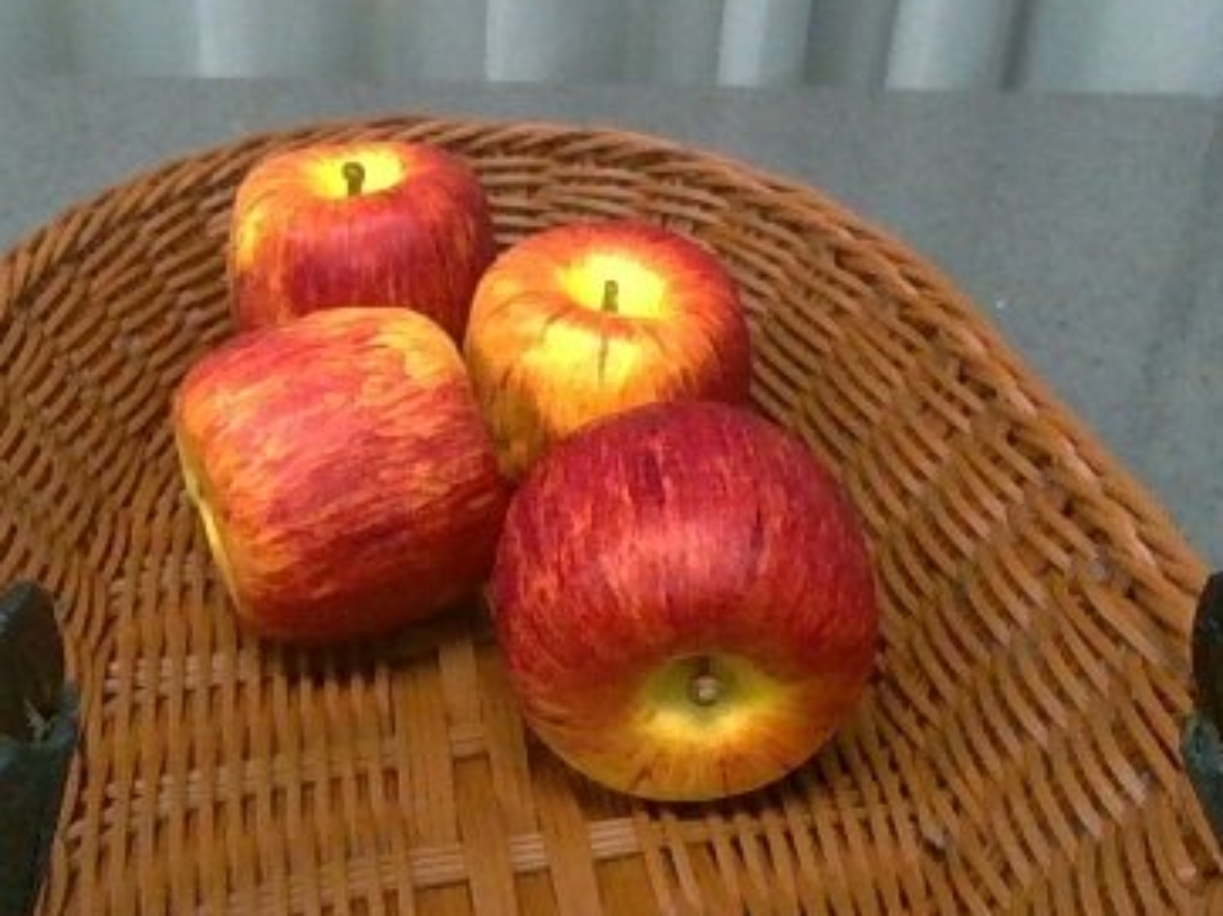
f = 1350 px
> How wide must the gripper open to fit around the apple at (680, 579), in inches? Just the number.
2.6
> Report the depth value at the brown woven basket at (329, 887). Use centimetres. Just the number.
24.0
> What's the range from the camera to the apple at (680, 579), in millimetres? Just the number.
221
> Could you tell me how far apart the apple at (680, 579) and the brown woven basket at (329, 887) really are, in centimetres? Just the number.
8.6
